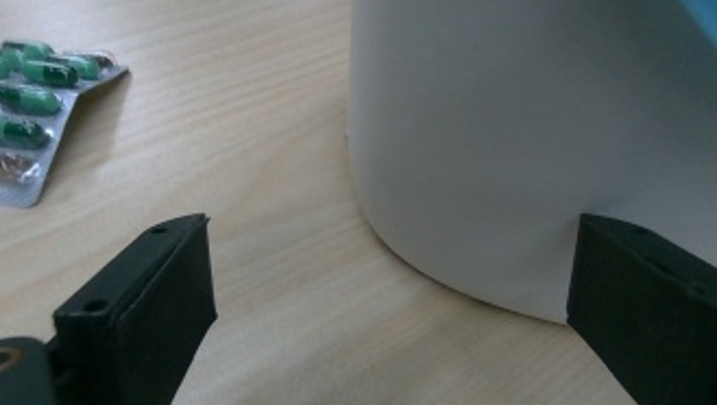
Find the distance between the spot at [500, 116] and the surface at [11, 271].
148 mm

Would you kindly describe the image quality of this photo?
The photo is somewhat soft and grainy, with fairly dim lighting.

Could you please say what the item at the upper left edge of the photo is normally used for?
Packaging and dispensing medicine capsules

Would you say the surface at [334, 360] sits under 300 mm away from the camera? (yes/no)
yes

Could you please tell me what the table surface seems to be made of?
Light-coloured wood or wood laminate

Is it more than 70 mm from the camera to the spot at [500, 116]? (yes/no)
yes

Looking at this photo, would you say the surface at [528, 197] is nearer to the camera than the surface at [38, 142]? (yes/no)
yes

